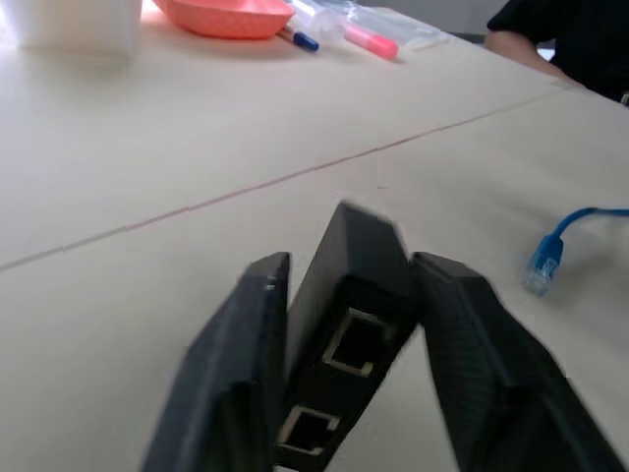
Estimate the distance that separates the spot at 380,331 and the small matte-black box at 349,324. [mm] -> Roughly 7 millimeters.
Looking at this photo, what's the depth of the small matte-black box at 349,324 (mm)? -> Roughly 82 millimeters.
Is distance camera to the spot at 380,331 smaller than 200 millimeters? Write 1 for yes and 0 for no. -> 1
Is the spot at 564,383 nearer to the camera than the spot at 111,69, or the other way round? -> The spot at 564,383.
